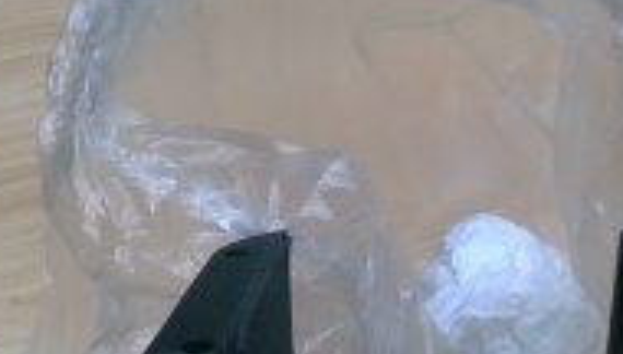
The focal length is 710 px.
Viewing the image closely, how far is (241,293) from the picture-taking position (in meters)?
0.085

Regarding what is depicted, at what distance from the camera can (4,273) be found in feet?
0.802

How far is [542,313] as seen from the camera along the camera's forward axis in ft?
0.601

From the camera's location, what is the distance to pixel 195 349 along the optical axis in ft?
0.245

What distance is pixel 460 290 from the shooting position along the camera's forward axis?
183mm

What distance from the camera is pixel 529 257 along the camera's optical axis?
18.7cm

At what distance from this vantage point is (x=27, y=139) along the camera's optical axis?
0.288 metres

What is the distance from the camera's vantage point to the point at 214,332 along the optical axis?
76mm

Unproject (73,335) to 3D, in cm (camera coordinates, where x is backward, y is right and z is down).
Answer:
(-22.4, -7.3, 5.0)

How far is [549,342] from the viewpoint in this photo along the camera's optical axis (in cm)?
18.4
